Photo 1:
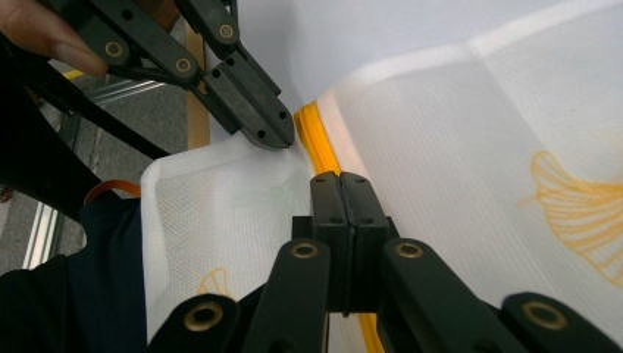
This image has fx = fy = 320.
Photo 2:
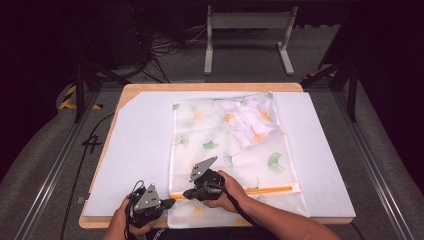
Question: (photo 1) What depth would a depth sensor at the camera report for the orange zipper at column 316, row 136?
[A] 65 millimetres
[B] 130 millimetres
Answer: B

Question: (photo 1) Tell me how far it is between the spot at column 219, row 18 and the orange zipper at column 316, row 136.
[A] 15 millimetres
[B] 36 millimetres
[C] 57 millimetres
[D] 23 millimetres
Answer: C

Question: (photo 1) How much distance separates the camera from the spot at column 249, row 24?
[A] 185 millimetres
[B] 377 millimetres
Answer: A

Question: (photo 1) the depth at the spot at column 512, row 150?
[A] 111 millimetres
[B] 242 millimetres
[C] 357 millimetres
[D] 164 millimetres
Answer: A

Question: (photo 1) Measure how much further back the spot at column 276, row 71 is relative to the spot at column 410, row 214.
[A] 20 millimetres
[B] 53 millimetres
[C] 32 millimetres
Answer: B

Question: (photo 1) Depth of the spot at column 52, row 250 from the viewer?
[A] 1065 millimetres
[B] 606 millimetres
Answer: A

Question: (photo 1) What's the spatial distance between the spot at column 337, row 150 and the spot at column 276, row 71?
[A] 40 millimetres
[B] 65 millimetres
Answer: B

